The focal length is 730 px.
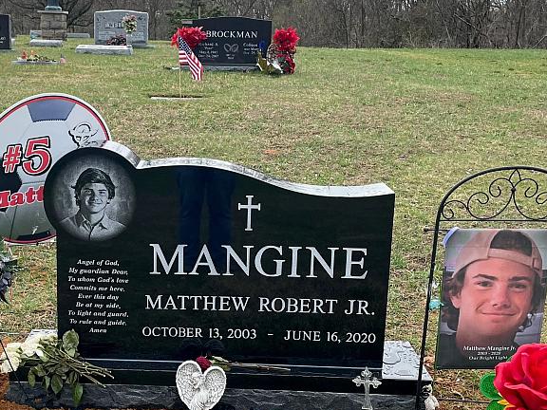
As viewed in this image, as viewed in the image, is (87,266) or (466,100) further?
(466,100)

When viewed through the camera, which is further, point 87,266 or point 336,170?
point 336,170

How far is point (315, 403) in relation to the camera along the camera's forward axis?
3962 millimetres

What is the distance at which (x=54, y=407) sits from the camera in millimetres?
3838

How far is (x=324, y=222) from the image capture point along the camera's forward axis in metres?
3.89

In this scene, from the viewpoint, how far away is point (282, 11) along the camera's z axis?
151 feet

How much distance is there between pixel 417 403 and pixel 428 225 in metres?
3.64

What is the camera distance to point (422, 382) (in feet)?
13.1

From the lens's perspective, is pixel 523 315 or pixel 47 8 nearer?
pixel 523 315

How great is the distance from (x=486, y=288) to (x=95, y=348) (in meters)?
2.10

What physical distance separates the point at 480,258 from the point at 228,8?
44.9 m

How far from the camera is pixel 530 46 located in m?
40.5

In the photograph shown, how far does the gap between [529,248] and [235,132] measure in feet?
24.8

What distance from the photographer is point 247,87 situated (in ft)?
51.6

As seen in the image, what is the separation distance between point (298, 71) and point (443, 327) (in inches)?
604

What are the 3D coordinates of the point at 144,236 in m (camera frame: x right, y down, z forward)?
(-0.68, 0.17, 3.84)

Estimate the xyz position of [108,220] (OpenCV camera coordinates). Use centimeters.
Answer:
(-87, 8, 381)

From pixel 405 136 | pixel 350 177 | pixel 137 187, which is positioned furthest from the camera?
pixel 405 136

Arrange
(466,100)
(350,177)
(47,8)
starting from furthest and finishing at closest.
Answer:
(47,8) → (466,100) → (350,177)

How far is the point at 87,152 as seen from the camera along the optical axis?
148 inches

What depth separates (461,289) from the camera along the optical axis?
155 inches

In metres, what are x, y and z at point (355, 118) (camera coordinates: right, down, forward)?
(1.32, -1.42, 12.52)

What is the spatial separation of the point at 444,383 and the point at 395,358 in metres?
0.57
